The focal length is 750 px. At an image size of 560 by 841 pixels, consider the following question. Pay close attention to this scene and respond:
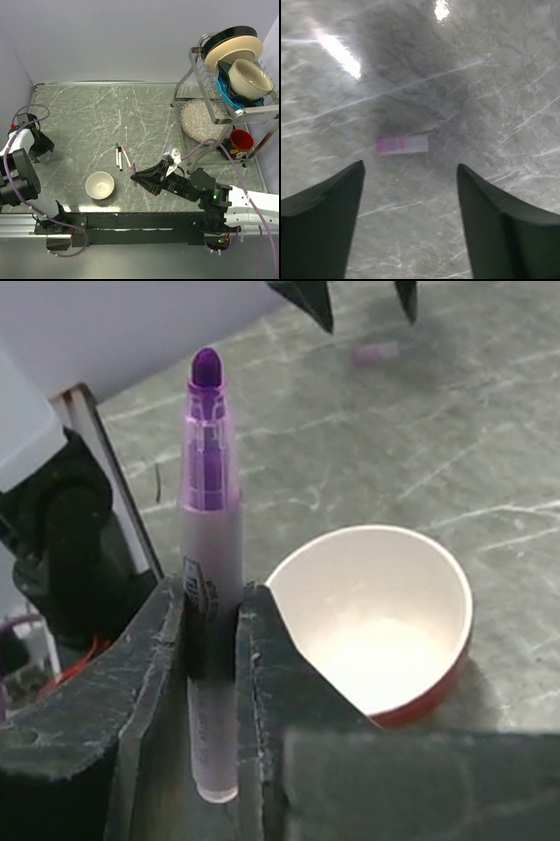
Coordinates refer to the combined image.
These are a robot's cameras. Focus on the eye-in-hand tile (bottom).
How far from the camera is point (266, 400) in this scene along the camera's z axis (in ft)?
2.067

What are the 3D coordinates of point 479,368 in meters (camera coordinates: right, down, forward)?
(0.152, -0.148, 0.575)

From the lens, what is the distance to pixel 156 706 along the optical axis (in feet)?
0.286

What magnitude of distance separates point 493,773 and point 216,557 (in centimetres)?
9.4

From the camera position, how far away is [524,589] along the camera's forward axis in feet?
1.457

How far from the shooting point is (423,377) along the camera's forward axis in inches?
23.12

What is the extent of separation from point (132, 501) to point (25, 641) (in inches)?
5.51

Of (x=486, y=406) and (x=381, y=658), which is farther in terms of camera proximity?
(x=486, y=406)

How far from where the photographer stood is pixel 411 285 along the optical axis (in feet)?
1.765

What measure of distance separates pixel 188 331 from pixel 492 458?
35.5 cm

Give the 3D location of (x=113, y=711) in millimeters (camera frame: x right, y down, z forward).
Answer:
(-19, 17, 84)

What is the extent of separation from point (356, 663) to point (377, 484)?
0.498 ft

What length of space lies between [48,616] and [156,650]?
0.400 metres

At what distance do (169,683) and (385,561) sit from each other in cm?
34.1

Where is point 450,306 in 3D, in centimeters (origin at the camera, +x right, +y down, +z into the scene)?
(14.5, -21.7, 63.5)

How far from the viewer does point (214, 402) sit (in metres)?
0.112

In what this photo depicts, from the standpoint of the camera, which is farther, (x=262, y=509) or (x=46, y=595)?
(x=262, y=509)

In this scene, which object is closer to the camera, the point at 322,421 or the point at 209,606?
the point at 209,606

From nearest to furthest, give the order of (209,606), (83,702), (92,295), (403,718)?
1. (83,702)
2. (209,606)
3. (403,718)
4. (92,295)

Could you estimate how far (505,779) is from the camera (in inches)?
1.34

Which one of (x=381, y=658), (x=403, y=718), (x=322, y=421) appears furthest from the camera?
(x=322, y=421)

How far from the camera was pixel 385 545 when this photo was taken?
1.387ft

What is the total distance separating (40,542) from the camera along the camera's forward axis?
430 millimetres
